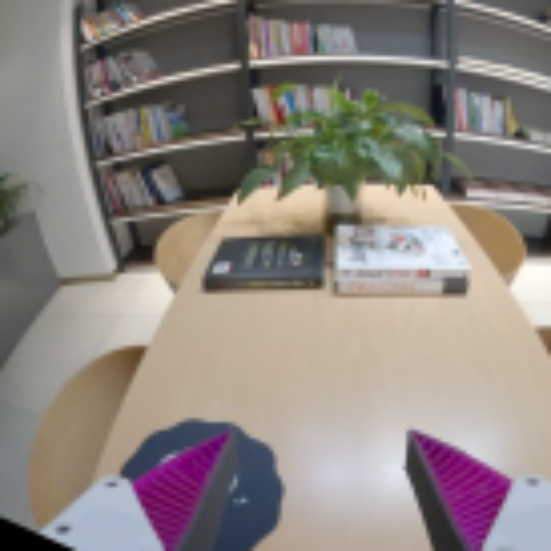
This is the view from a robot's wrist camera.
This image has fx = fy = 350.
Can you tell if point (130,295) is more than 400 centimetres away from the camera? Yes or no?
No
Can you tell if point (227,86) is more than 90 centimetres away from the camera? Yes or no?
Yes
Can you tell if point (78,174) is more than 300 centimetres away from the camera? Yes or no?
No
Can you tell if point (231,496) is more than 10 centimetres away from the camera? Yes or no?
Yes
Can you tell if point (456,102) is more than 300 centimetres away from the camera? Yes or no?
No
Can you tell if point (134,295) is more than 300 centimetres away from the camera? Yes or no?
No
